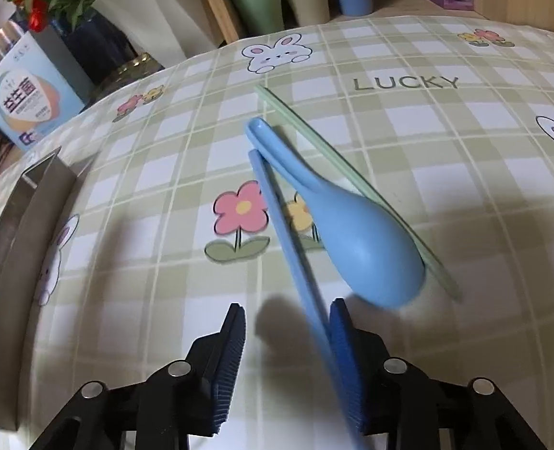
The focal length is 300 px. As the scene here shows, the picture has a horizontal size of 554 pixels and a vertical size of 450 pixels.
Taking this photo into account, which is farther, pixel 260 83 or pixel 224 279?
pixel 260 83

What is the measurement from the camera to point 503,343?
3.67 inches

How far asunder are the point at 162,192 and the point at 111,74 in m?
0.562

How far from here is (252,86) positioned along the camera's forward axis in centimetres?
25.4

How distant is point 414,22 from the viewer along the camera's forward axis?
0.275m

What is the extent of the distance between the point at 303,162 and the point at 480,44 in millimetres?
265

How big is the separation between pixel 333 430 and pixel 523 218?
14.2 centimetres

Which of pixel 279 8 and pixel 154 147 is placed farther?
pixel 279 8

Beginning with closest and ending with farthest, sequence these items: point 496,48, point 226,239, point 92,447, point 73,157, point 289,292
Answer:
1. point 92,447
2. point 289,292
3. point 226,239
4. point 496,48
5. point 73,157

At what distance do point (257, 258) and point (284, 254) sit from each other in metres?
0.015

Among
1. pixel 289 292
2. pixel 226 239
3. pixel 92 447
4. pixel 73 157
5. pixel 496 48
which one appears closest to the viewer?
pixel 92 447

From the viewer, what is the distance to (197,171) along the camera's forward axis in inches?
8.06

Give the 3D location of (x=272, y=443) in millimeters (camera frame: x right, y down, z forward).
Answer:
(-3, 91, 100)

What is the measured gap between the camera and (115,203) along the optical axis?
21.7 centimetres

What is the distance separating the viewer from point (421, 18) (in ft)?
0.924

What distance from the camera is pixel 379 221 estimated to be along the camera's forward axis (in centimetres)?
12.3

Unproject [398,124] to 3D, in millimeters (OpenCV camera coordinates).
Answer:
(80, -68, 179)

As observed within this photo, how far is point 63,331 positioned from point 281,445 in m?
0.169

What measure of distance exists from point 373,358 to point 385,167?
4.54 inches

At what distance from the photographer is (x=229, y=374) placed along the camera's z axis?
0.083 meters

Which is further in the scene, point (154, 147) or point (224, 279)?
point (154, 147)

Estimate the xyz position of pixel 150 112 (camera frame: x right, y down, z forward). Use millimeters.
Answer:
(-138, -124, 290)

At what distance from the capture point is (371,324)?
118 millimetres
